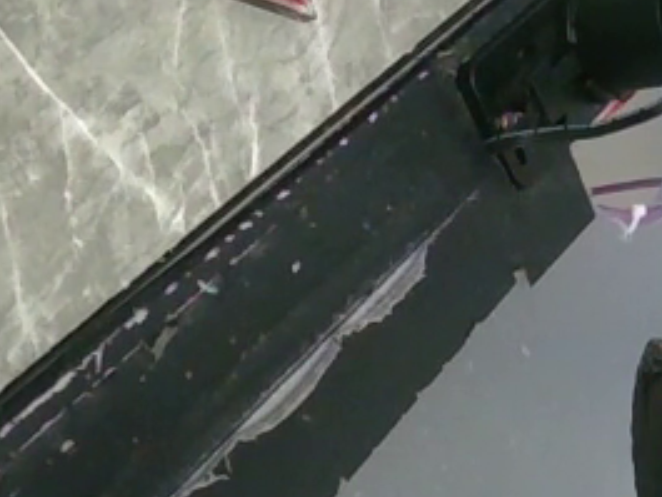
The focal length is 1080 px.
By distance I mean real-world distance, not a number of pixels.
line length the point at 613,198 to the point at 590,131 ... 59 mm
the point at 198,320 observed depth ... 411 mm
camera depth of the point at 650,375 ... 140 mm
